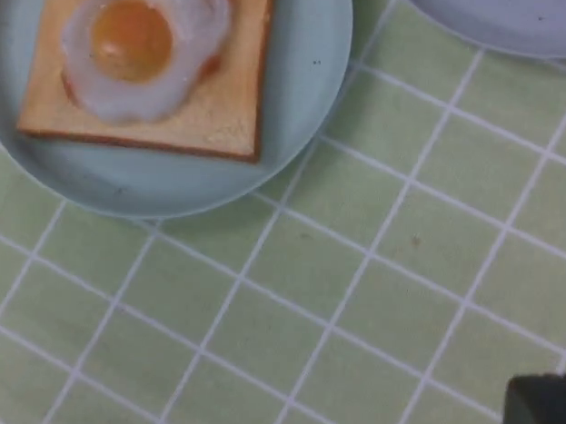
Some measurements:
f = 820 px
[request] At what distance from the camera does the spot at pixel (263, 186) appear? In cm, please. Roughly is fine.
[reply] 40
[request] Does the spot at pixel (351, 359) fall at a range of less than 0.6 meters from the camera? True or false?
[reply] True
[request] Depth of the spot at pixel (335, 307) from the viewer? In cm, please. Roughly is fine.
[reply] 38
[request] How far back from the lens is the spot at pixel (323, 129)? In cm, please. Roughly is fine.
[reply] 40
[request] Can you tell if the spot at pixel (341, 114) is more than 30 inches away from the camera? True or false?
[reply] False
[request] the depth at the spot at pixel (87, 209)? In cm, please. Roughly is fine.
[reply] 38
